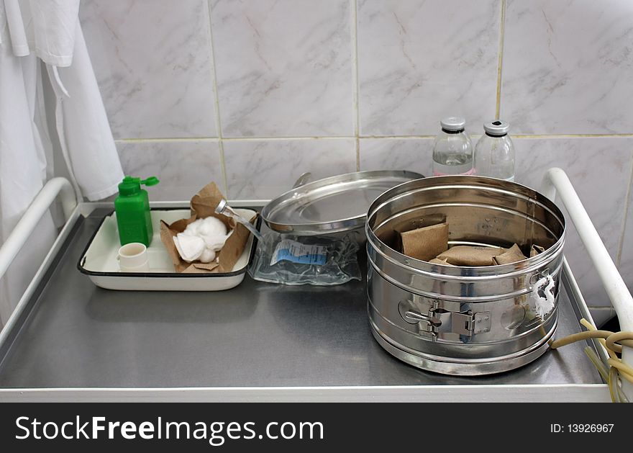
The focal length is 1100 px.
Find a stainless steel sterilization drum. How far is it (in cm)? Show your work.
Location: (463, 294)
Opposite edges: (444, 373), (483, 177)
Size in the image = √((483 - 444)² + (373 - 177)²) = 200 px
Real size ≈ 21.6 cm
Depth = focal length × real size / size in the image = 1100 × 21.6 / 200 = 118.8 cm
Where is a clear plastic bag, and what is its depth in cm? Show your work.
Location: (306, 259)
Opposite edges: (252, 261), (357, 261)
Size in the image = 357 - 252 = 105 px
Real size ≈ 13.1 cm
Depth = focal length × real size / size in the image = 1100 × 13.1 / 105 = 137.2 cm
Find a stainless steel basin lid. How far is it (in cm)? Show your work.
Location: (331, 202)
Opposite edges: (265, 222), (420, 174)
Size in the image = √((420 - 265)² + (222 - 174)²) = 162 px
Real size ≈ 20.7 cm
Depth = focal length × real size / size in the image = 1100 × 20.7 / 162 = 140.6 cm
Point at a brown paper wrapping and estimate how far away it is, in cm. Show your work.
Location: (203, 212)
Opposite edges: (201, 273), (213, 182)
Size in the image = √((213 - 201)² + (273 - 182)²) = 92 px
Real size ≈ 11.6 cm
Depth = focal length × real size / size in the image = 1100 × 11.6 / 92 = 138.7 cm
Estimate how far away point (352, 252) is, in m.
1.401
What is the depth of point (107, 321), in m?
1.319
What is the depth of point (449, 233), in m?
1.335
